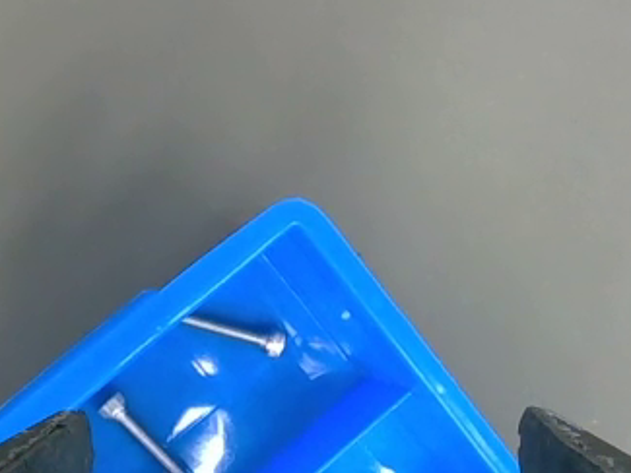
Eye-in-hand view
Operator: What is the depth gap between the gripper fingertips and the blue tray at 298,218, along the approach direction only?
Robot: It's 120 mm.
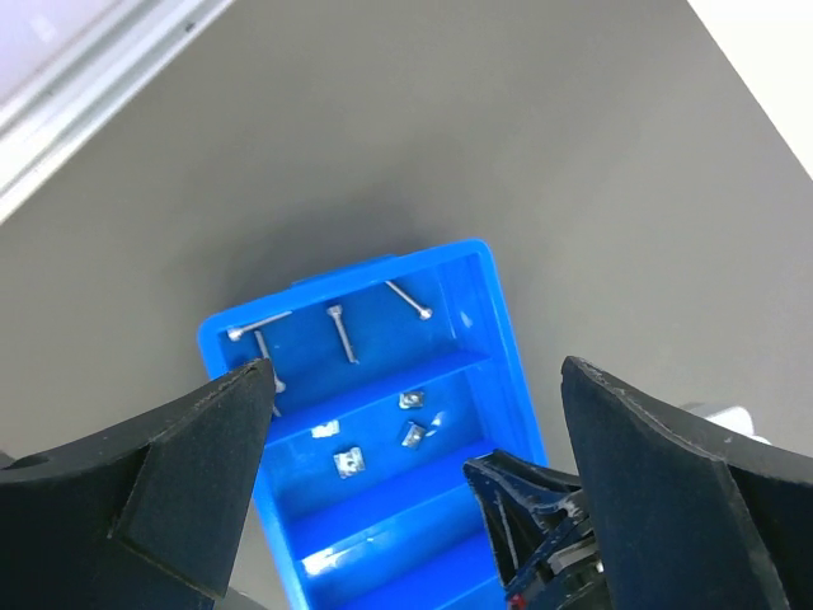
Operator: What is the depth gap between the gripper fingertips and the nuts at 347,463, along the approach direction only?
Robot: It's 75 mm.
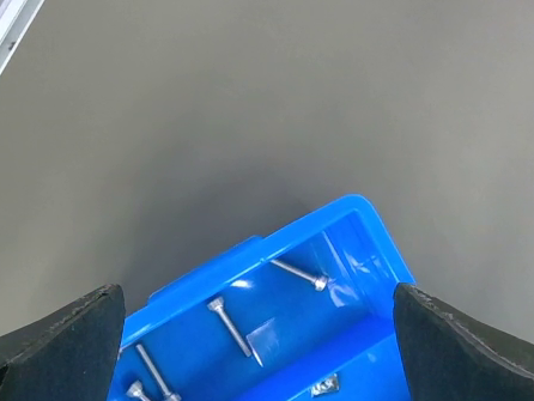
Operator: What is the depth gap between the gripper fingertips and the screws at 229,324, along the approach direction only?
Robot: It's 80 mm.
